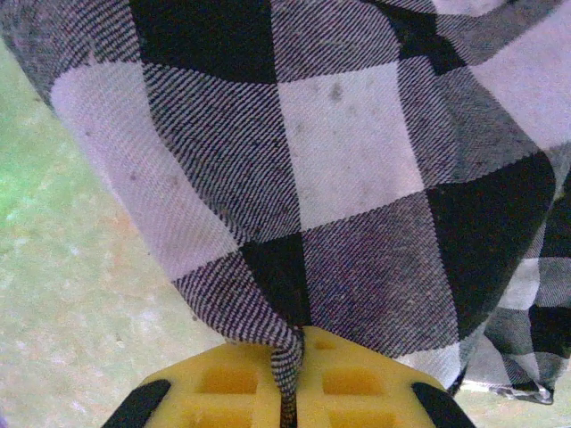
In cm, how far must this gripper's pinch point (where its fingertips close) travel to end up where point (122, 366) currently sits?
31.3

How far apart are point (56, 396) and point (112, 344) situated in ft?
0.337

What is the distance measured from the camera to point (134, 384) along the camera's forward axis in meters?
0.341

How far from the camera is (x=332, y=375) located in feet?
0.232

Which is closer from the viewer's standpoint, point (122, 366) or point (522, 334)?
point (522, 334)

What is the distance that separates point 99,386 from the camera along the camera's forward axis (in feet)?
1.146

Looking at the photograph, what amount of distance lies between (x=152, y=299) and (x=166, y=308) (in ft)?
0.051

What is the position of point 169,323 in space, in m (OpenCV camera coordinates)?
(-0.105, 0.099, 0.316)

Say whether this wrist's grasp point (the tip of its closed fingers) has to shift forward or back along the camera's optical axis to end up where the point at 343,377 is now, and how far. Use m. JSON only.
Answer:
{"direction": "back", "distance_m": 0.024}

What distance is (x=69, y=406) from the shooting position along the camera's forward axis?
0.363 metres

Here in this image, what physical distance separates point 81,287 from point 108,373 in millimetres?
93

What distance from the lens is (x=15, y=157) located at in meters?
0.298

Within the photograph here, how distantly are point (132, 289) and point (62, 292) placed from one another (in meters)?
0.075

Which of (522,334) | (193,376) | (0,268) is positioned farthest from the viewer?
(0,268)

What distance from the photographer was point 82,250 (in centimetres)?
31.1

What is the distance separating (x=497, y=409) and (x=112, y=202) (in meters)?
0.362

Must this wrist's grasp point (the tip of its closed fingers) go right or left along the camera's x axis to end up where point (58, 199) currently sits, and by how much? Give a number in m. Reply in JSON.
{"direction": "left", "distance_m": 0.198}

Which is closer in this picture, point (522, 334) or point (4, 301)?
point (522, 334)

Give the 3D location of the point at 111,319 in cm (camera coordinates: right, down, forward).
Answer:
(-16.2, 9.9, 32.5)

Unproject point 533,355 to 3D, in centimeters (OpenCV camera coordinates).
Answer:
(17.8, 10.2, 25.0)

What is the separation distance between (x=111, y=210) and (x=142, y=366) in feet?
0.504

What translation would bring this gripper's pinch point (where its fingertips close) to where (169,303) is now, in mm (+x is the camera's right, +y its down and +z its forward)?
(-105, 50, 215)

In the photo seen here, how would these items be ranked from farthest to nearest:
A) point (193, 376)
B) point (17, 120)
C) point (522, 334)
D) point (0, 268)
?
point (0, 268) > point (17, 120) > point (522, 334) > point (193, 376)

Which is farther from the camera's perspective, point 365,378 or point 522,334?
point 522,334

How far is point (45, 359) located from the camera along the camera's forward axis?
0.352 meters

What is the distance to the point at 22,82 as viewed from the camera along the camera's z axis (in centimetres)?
28.0

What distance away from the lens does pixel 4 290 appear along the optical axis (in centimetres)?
33.8
